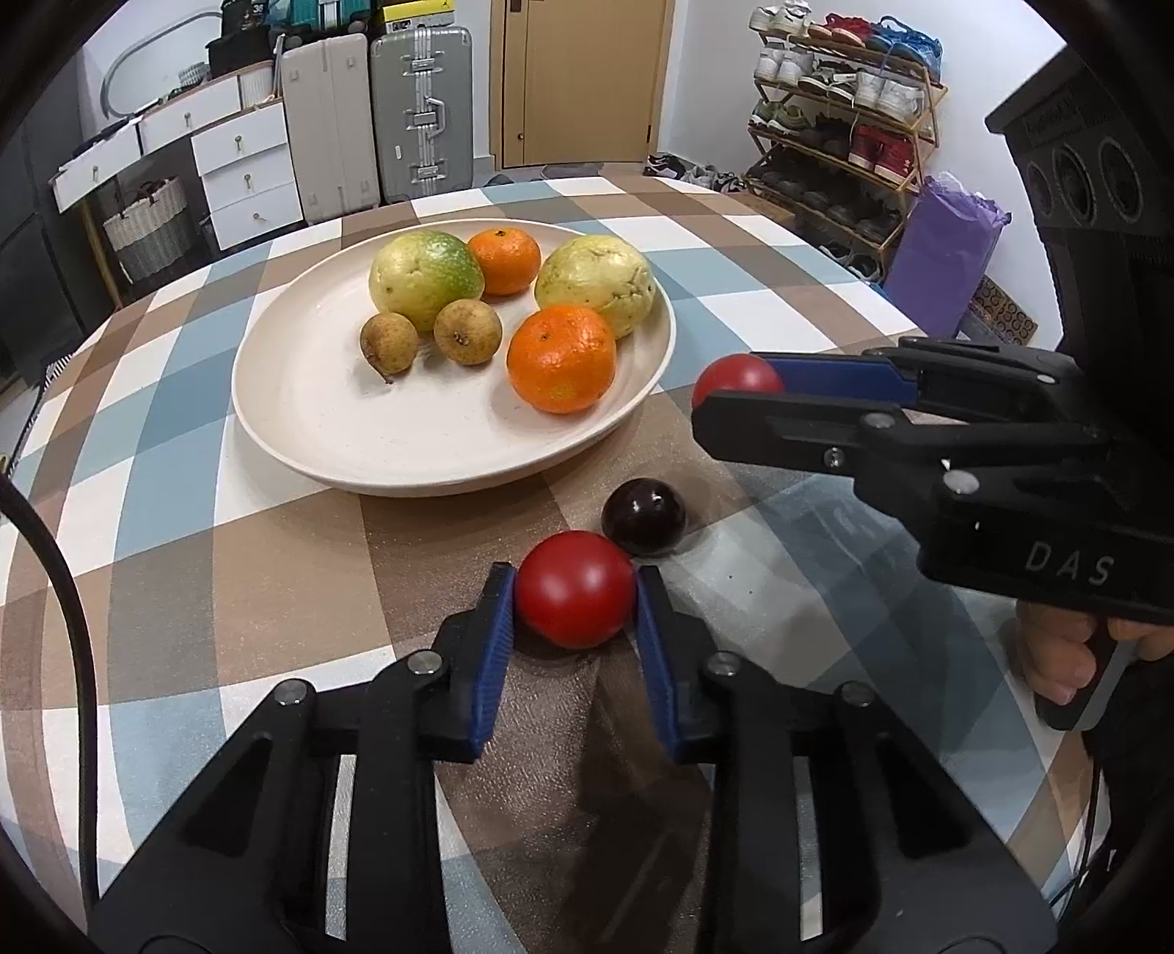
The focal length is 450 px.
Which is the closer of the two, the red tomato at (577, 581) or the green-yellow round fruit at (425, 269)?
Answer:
The red tomato
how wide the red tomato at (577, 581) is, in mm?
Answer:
Roughly 30 mm
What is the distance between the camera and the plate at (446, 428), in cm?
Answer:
Roughly 16.6 cm
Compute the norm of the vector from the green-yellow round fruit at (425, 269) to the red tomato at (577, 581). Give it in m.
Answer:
Roughly 0.140 m
